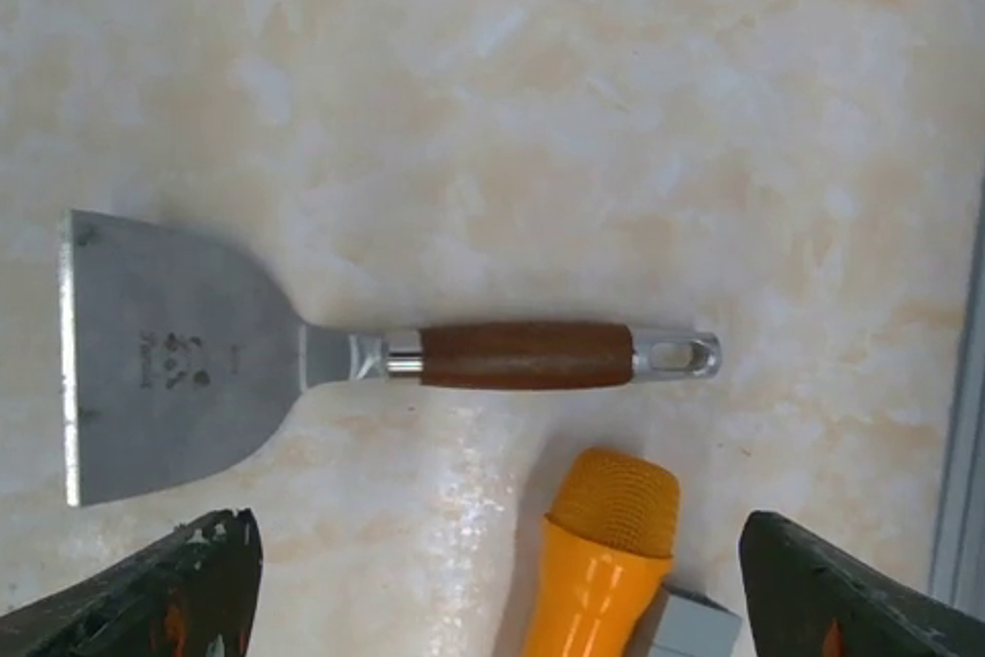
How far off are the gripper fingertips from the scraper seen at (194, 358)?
17.9 cm.
